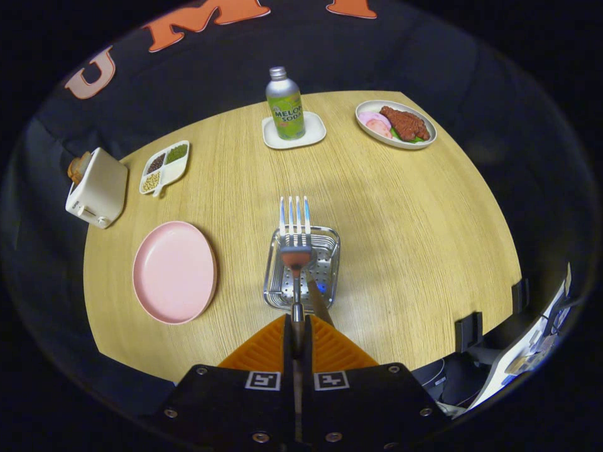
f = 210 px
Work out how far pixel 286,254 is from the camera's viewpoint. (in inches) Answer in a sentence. The scene depth at pixel 286,254 is 6.3 in.
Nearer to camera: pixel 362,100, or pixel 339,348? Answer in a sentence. The nearer to the camera, of pixel 362,100 and pixel 339,348, is pixel 339,348.
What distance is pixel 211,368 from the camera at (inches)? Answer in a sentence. From the viewpoint of this photo, pixel 211,368 is 2.4 in away.
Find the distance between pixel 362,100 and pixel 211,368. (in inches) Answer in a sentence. The real-world distance between pixel 362,100 and pixel 211,368 is approximately 26.4 in.
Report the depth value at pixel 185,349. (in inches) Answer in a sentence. Pixel 185,349 is at a depth of 10.2 in.
